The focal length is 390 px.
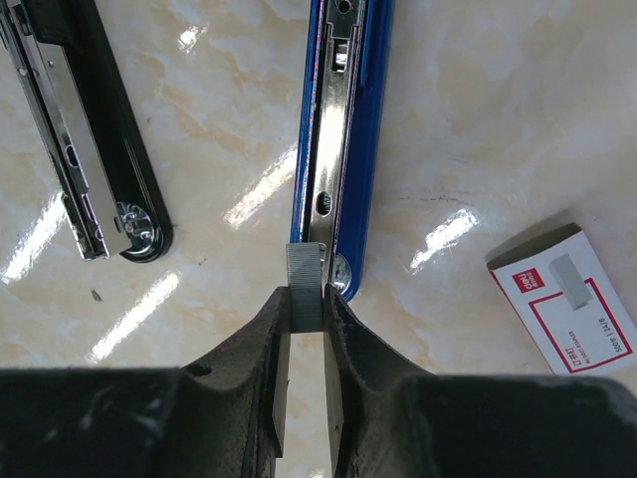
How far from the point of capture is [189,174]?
195 mm

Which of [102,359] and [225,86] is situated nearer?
[225,86]

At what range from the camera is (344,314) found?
0.366 ft

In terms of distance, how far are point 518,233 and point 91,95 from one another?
20.4 cm

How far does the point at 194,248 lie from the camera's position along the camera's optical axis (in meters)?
0.21

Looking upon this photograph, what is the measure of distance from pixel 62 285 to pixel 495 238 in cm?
24.6

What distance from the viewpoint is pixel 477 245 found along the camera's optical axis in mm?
180

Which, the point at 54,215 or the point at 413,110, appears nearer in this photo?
the point at 413,110

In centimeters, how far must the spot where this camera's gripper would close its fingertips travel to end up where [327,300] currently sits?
2.4

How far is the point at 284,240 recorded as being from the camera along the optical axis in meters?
0.20

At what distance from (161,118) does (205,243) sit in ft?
0.22

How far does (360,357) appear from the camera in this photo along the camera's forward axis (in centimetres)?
8.3

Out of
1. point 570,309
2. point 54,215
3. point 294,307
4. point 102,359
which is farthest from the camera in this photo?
point 102,359

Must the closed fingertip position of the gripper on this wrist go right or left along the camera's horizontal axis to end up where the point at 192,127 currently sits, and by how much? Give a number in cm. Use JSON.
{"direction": "left", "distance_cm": 5.7}

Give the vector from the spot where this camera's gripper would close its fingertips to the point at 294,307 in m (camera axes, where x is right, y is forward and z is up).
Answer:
(-0.005, -0.002, -0.004)

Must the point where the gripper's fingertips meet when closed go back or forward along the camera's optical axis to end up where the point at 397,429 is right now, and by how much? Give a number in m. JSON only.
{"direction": "back", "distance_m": 0.107}

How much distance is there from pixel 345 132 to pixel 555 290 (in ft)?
0.37

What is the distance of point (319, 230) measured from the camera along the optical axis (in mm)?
162

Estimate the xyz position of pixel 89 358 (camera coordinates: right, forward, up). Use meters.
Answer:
(-0.150, 0.253, -0.076)

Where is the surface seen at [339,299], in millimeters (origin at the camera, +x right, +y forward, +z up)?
(7, 126, -18)

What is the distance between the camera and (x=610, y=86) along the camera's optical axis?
0.15 metres

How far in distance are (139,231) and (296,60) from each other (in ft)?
0.38

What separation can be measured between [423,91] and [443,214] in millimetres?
55

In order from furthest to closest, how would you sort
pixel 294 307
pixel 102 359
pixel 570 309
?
pixel 102 359 > pixel 570 309 > pixel 294 307

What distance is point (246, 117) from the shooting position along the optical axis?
0.18 meters

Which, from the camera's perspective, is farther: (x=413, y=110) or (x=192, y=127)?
(x=192, y=127)

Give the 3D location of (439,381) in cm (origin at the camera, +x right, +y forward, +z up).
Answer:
(1.1, 3.4, -1.2)
